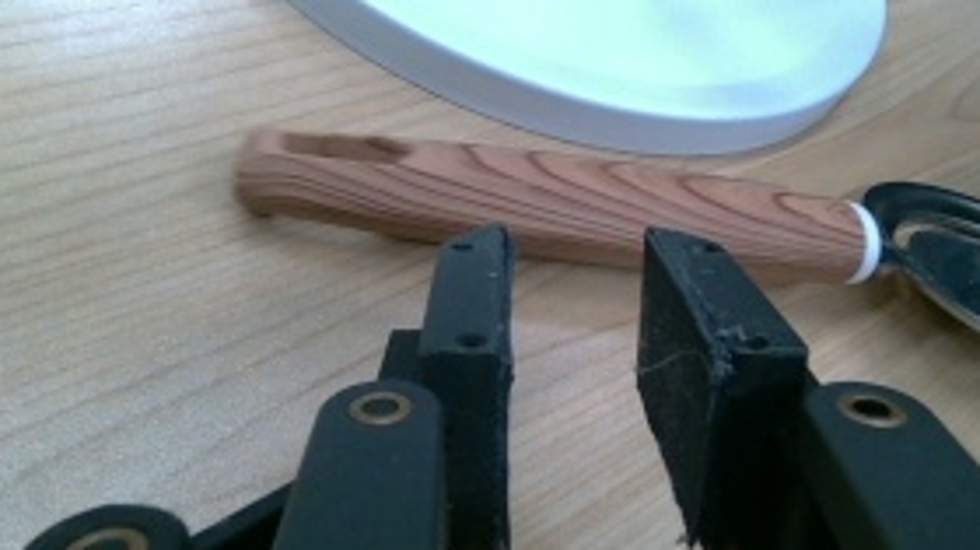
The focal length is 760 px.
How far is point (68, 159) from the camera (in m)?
0.127
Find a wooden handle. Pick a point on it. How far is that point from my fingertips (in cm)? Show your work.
Where the fingertips would meet: pixel (568, 293), depth ≈ 11.2 cm
Wooden handle: pixel (547, 194), depth ≈ 12.6 cm
Ahead = object depth − fingertip depth = 12.6 − 11.2 = 1.4 cm
Right of the fingertips ≈ -0.2 cm
Down from the fingertips ≈ -1.6 cm
Straight-line distance = √(ahead² + right² + down²) = √(1.4² + (-0.2)² + (-1.6)²) = 2.1 cm
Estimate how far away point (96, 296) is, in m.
0.117
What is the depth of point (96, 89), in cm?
13.6
